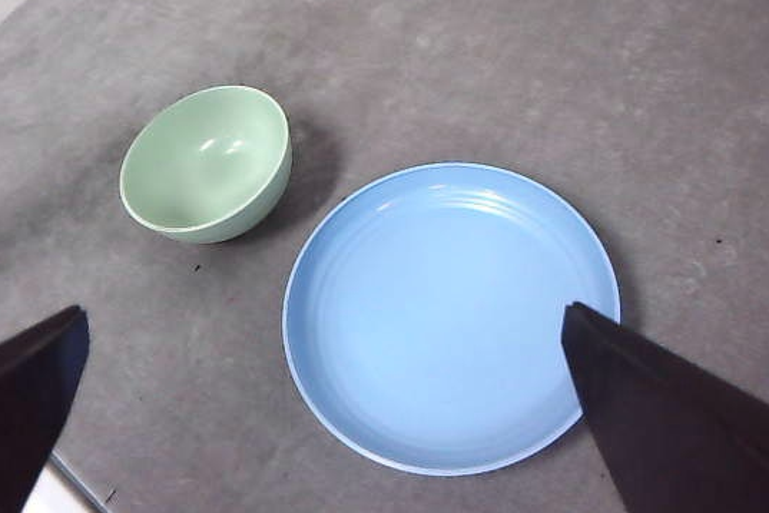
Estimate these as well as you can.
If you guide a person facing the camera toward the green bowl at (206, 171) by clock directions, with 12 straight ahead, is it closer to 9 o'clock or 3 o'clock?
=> 3 o'clock
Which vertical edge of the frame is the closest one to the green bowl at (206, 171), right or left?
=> left
